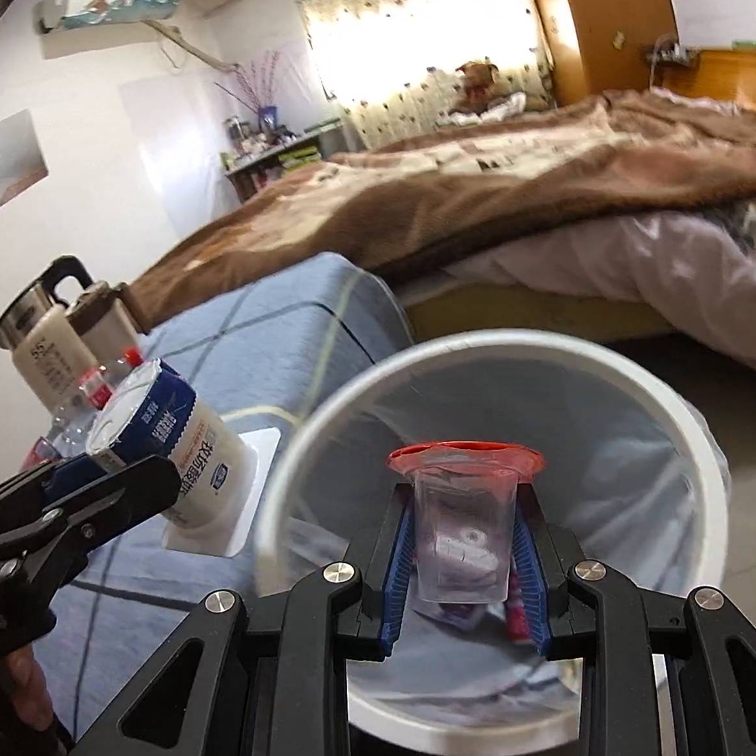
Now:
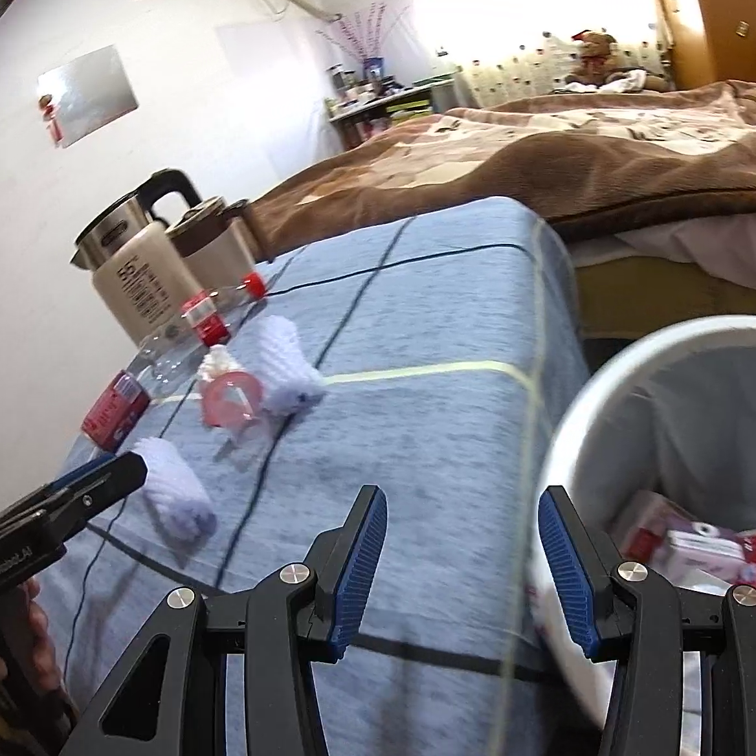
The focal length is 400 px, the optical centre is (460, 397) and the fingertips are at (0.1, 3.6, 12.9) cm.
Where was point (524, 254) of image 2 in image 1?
[323, 309]
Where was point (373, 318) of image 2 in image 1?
[205, 380]
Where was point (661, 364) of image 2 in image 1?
[383, 390]
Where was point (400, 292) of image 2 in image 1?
[227, 356]
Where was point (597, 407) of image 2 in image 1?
[310, 435]
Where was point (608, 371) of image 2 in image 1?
[330, 403]
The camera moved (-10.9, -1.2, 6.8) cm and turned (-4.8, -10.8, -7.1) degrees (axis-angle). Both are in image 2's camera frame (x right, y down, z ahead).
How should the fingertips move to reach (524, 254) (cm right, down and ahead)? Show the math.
Match in image 1: (323, 309)
Lens distortion: too large to triangulate
Depth by eye ≈ 32.7 cm
Right of the camera ≈ 5.6 cm
Down from the camera ≈ -12.5 cm
From the fingertips = (right, down, depth) - fingertips = (5.6, -12.5, 32.7) - (0.1, 3.6, 12.9) = (5.5, -16.1, 19.8) cm
Between the fingers? no
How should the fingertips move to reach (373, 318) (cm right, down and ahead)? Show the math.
Match in image 1: (205, 380)
Lens distortion: too large to triangulate
Depth by eye ≈ 29.7 cm
Right of the camera ≈ -6.6 cm
Down from the camera ≈ -6.1 cm
From the fingertips = (right, down, depth) - fingertips = (-6.6, -6.1, 29.7) - (0.1, 3.6, 12.9) = (-6.7, -9.7, 16.8) cm
Between the fingers? no
